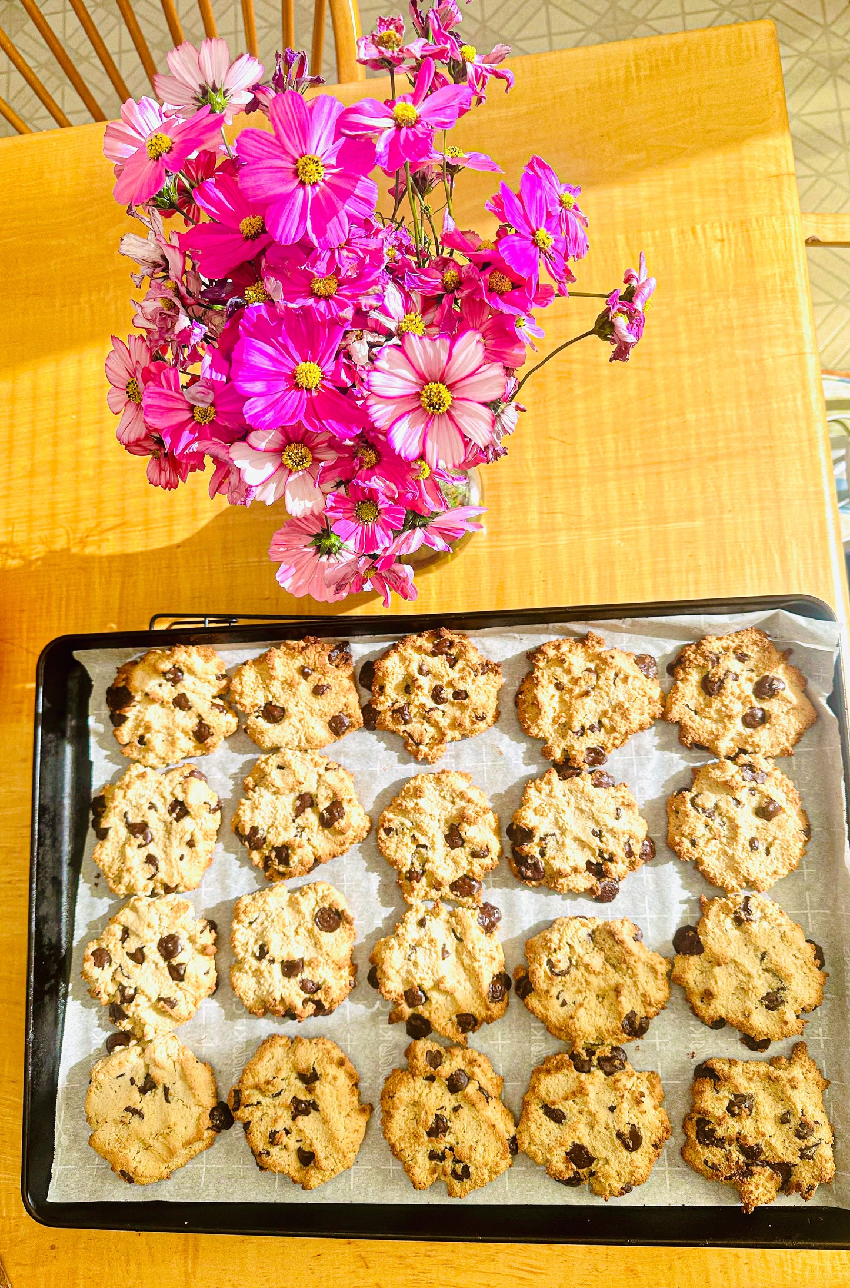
To fit around the pink cosmos flower located at (307, 172), the fingers should spread 7 cm.
To grasp the pale pink flower located at (434, 396), the gripper must open about 7 cm.
The estimated depth of the pink cosmos flower located at (307, 172) from the camera is 52 cm.
